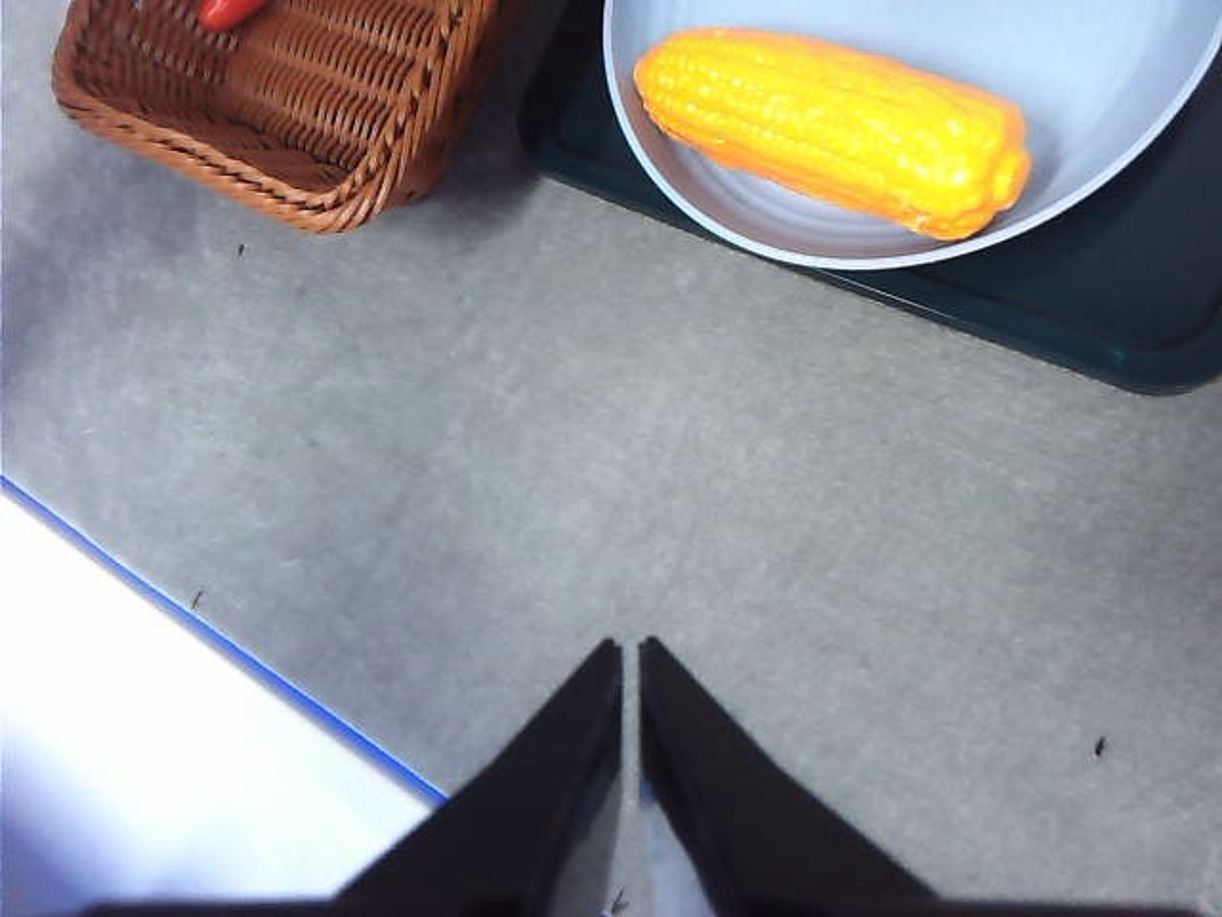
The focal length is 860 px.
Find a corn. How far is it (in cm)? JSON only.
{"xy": [863, 132], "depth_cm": 25.7}
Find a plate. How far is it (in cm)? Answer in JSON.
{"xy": [1100, 71], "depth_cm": 27.3}
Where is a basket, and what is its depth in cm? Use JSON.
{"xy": [319, 113], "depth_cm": 37.7}
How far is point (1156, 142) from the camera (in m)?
0.271
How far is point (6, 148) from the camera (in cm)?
46.8
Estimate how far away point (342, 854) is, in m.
0.331
